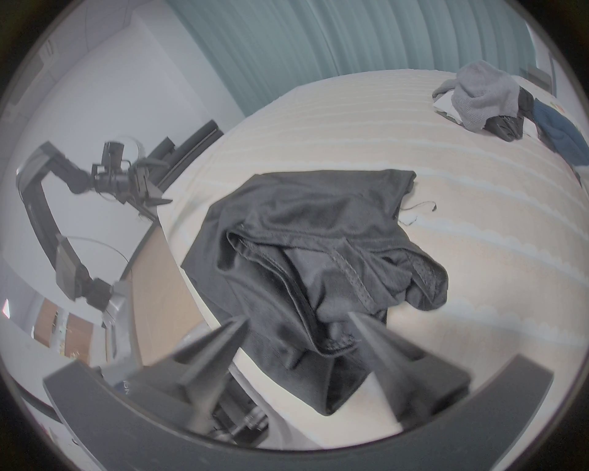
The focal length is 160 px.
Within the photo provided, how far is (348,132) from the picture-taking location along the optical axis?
27.4cm

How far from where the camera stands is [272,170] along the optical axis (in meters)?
0.302

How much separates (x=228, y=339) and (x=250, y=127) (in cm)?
82.8

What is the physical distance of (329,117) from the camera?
353mm

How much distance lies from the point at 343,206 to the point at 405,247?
0.063 m

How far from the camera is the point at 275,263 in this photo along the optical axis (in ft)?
0.425

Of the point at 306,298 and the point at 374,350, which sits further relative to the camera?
the point at 306,298

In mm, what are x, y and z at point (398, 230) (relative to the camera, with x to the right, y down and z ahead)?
(88, -5, 120)

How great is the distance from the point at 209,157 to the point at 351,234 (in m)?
0.782

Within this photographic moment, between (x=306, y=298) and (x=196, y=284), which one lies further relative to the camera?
(x=196, y=284)

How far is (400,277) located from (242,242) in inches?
5.47

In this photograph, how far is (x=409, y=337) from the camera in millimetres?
92

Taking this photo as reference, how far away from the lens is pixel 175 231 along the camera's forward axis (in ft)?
1.205

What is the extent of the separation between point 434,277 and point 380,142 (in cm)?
22.7

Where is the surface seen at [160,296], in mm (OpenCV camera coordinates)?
(-1144, 520, 1060)

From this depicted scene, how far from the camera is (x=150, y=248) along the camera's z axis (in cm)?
172.2

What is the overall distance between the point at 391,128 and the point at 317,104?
397 millimetres

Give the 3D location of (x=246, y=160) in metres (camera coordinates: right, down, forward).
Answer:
(-0.131, -0.206, 0.399)

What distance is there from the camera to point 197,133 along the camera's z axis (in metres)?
1.720

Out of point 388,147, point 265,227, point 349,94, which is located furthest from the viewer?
point 349,94

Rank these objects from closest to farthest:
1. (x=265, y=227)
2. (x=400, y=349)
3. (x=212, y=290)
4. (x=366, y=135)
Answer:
(x=400, y=349), (x=265, y=227), (x=212, y=290), (x=366, y=135)

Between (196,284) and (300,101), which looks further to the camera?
(300,101)

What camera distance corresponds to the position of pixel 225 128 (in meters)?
1.952
